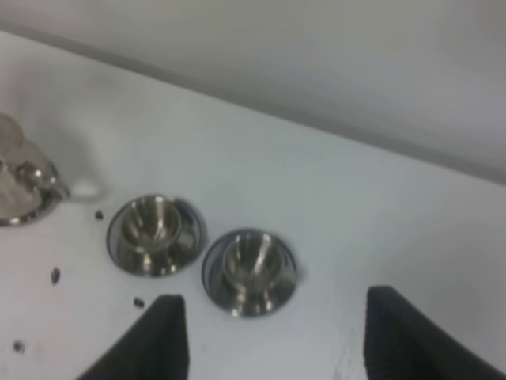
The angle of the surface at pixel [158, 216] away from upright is 57°.
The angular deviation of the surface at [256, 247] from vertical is 62°.
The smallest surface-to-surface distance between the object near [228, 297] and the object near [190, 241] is 10 millimetres.
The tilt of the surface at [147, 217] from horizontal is 30°.
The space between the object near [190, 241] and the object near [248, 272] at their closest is 10 millimetres.
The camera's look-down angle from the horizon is 58°.
